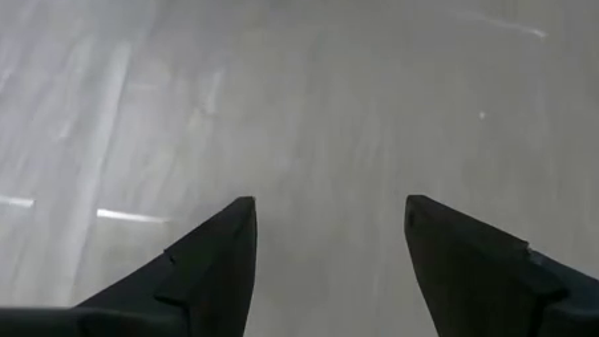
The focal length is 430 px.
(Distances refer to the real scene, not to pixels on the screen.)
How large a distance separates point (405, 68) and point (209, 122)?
110 mm

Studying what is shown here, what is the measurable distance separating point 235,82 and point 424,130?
10.2cm

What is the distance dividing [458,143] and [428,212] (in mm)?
154

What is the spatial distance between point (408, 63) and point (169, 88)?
0.127m

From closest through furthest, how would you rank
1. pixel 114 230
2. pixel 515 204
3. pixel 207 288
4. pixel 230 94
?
pixel 207 288
pixel 114 230
pixel 230 94
pixel 515 204

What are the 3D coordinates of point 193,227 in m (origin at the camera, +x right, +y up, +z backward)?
(-0.049, -0.027, -0.197)

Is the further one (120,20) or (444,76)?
(444,76)

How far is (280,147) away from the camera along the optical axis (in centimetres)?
21.1

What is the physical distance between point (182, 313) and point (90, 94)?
167 mm

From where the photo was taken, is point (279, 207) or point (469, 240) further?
point (279, 207)

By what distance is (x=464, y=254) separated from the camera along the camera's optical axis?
7.7 cm

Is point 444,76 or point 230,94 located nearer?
point 230,94

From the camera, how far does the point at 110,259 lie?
0.187m

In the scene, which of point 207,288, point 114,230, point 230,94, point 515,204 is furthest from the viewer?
point 515,204

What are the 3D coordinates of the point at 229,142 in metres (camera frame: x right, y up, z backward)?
(-0.034, 0.013, -0.206)

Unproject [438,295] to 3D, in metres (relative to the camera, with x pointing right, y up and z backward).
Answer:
(0.028, -0.025, -0.088)

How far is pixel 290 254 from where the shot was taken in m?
0.205

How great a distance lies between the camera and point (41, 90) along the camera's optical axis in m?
0.189

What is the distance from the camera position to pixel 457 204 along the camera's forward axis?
229mm

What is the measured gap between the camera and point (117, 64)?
0.652ft

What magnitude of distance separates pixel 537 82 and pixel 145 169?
0.223 m

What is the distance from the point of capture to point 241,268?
0.290ft

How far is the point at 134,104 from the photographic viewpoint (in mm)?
198
